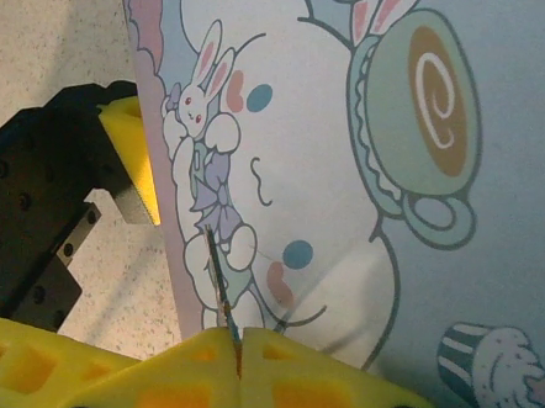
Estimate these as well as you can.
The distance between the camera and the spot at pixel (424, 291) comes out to 7.8 centimeters.
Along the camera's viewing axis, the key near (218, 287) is 11.1 centimeters out.
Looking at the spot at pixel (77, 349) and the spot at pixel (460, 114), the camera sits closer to the spot at pixel (460, 114).
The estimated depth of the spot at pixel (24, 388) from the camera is 10.8 centimeters.
